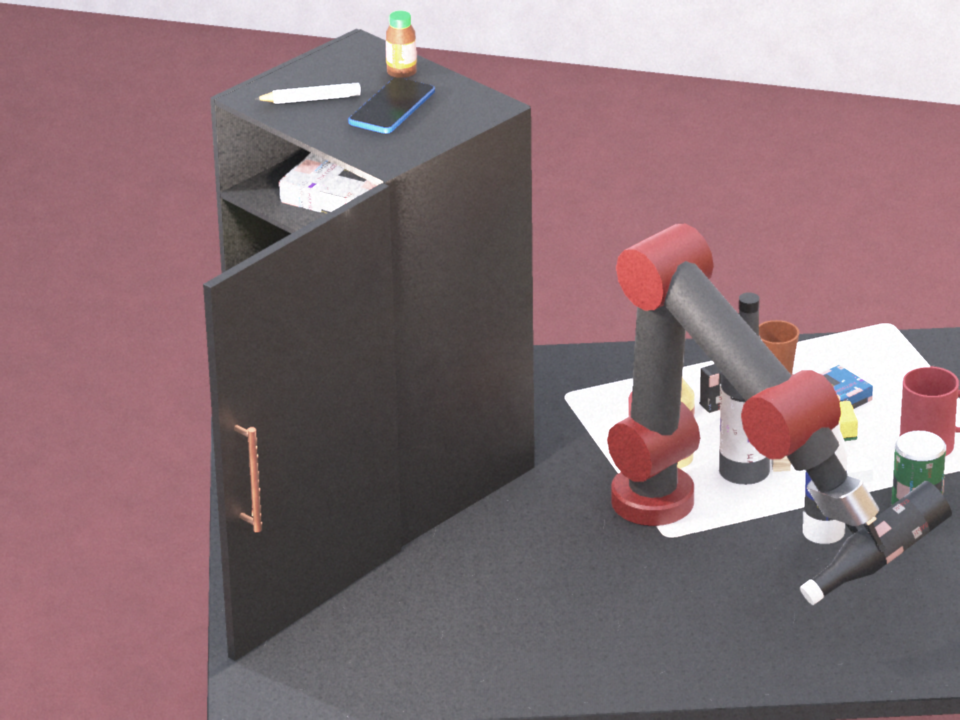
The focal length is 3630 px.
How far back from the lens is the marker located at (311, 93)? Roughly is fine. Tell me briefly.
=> Looks like 5.1m.
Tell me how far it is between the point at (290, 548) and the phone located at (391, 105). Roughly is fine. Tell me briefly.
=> About 0.6m.
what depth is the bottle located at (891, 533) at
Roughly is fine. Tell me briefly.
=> Around 5.0m.
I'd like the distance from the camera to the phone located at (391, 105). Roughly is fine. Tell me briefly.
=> Looks like 5.1m.
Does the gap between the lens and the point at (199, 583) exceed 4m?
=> yes
